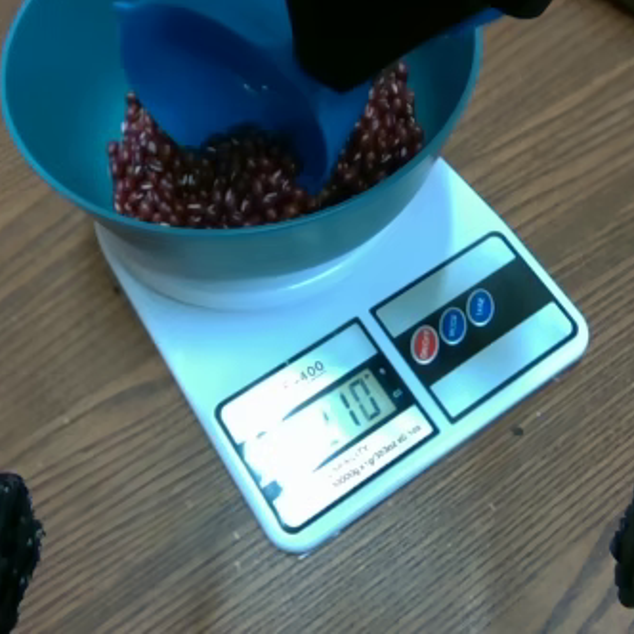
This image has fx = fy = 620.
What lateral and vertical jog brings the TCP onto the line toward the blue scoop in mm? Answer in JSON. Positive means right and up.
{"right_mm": -41, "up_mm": 45}

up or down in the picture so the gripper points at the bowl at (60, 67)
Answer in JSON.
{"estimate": "up"}

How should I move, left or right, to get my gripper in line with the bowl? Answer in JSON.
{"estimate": "left"}

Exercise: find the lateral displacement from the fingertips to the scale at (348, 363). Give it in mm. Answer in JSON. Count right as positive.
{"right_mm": 4}

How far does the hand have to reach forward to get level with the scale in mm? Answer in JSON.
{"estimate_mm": 138}

